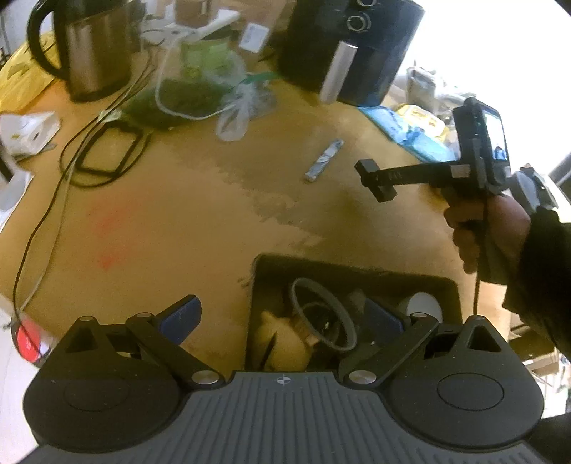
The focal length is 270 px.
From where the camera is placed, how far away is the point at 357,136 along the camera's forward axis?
1.524 ft

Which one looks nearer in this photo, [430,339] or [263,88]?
[430,339]

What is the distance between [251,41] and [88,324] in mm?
526

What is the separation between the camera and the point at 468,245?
231mm

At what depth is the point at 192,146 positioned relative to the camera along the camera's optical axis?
362 mm

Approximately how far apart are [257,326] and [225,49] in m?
0.48

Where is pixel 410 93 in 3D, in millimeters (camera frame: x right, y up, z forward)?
(319, 362, 536)

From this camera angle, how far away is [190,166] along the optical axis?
344 mm

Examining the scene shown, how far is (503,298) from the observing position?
0.37 metres

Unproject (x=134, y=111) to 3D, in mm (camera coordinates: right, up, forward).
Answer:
(-238, 203, 342)

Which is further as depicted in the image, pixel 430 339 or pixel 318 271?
pixel 318 271

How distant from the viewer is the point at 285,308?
0.27 metres

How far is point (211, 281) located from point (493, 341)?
0.26 metres

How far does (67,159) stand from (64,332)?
268 mm

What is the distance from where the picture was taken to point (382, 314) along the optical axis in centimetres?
11.3

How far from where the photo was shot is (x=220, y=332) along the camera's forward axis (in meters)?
0.26

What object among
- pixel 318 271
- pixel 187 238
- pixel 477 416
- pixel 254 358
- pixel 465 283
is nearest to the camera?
pixel 477 416

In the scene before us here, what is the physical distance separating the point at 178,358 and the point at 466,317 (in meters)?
0.42

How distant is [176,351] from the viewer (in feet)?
0.23

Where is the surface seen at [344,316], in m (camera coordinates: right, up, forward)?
(0.064, -0.081, 0.259)

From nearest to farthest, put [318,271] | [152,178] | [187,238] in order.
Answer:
[318,271] → [187,238] → [152,178]

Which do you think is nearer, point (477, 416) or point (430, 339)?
point (477, 416)

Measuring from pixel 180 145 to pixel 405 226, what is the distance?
365 millimetres
